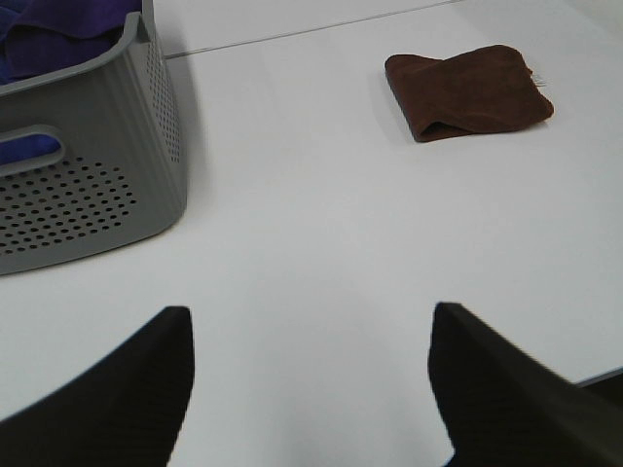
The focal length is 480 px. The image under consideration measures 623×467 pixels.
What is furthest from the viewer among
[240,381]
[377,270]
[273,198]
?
[273,198]

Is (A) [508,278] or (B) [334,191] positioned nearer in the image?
(A) [508,278]

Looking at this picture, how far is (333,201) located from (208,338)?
0.181 meters

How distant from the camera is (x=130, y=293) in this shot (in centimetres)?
42.9

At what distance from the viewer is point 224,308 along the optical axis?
1.358 feet

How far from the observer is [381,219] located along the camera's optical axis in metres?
0.469

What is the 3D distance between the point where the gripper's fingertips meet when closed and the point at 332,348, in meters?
0.276

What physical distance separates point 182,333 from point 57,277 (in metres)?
0.392

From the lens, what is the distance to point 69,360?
39.1 cm

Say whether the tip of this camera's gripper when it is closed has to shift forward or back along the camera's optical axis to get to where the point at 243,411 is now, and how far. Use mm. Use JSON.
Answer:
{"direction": "forward", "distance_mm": 237}

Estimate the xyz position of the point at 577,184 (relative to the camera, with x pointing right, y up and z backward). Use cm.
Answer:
(26.8, 2.8, -48.4)

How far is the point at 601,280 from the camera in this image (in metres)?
0.413

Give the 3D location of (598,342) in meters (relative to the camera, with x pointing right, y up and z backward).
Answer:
(0.224, -0.102, -0.377)

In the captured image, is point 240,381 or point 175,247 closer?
point 240,381

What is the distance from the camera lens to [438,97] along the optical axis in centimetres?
57.3

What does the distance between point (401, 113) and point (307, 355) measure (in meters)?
0.320

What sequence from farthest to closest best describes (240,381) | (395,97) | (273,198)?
(395,97), (273,198), (240,381)

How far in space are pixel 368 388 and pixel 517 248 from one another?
0.191 meters

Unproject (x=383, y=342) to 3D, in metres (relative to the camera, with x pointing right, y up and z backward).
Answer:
(0.059, -0.105, -0.386)

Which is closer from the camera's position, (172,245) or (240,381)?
(240,381)

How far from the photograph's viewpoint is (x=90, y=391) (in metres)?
0.079

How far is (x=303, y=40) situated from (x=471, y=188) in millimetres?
347

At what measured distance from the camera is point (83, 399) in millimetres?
77

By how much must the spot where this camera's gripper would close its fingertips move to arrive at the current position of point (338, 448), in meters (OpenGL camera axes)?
(0.020, -0.133, -0.217)

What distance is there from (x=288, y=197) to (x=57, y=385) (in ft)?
0.845

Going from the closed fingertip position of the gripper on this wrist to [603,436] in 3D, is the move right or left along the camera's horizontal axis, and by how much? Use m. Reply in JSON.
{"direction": "right", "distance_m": 0.040}

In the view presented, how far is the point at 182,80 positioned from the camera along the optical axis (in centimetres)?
64.1
